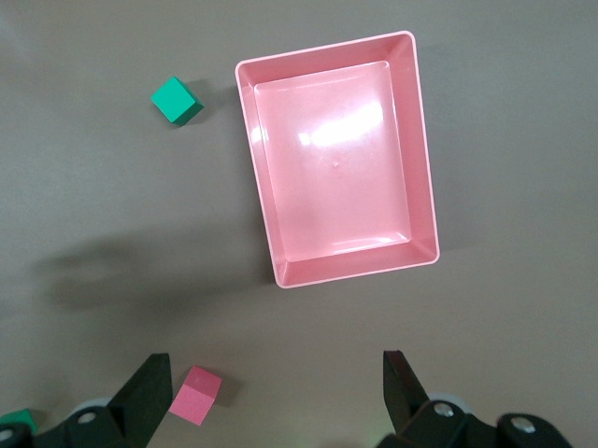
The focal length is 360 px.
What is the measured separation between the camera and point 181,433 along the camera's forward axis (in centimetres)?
69.1

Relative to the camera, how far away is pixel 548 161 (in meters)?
0.595

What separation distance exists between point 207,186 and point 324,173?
0.643 ft

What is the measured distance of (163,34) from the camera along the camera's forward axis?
0.562 m

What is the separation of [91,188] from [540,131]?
752 mm

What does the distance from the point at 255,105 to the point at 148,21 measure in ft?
0.689

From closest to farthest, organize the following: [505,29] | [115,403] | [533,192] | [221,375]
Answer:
[115,403], [505,29], [533,192], [221,375]

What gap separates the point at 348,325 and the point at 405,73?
425 millimetres

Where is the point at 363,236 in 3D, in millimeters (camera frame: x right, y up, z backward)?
(107, -19, -620)

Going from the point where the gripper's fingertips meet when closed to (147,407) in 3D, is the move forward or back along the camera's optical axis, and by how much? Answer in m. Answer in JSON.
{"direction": "back", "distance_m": 0.038}

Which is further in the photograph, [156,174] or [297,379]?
[297,379]

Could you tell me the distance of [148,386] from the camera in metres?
0.126

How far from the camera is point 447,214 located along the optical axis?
0.612 meters

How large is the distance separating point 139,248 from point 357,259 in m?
0.373

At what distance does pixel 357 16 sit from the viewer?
1.825 feet

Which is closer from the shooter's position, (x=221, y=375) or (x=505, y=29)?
(x=505, y=29)

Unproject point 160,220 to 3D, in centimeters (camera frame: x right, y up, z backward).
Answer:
(-24.1, 0.8, -61.5)

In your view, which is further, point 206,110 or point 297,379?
point 297,379

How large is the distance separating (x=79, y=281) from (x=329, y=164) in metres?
0.483

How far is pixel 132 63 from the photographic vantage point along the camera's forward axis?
56.9 centimetres

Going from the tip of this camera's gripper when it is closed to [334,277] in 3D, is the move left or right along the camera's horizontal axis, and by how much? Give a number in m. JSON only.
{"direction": "right", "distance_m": 0.060}

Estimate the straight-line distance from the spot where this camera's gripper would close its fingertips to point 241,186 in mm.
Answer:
467

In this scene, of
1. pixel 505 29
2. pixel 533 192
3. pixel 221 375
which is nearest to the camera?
pixel 505 29

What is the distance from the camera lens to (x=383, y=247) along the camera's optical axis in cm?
61.4

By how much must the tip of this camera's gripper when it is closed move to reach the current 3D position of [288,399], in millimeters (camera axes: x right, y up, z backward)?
(-14, -269, -514)

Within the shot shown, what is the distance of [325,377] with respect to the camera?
669mm

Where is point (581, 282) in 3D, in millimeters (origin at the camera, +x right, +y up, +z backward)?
(496, -101, -633)
